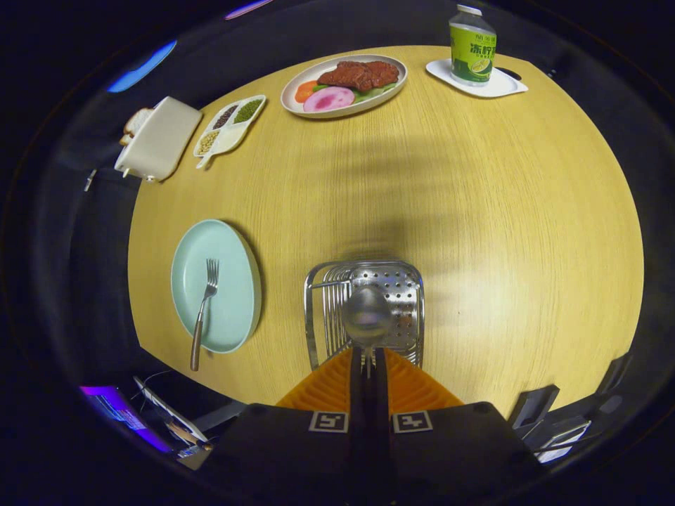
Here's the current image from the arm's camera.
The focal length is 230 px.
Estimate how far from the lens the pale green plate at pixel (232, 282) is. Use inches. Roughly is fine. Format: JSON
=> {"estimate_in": 12}
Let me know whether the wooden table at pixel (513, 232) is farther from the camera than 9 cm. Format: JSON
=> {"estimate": true}
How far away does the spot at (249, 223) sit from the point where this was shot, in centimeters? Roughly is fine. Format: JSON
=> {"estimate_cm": 30}
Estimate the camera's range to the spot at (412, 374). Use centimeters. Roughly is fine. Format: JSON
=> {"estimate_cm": 10}
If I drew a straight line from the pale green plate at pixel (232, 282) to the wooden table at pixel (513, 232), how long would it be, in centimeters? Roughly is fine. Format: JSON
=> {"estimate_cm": 35}
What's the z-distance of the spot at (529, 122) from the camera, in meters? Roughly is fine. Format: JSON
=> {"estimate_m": 0.18}
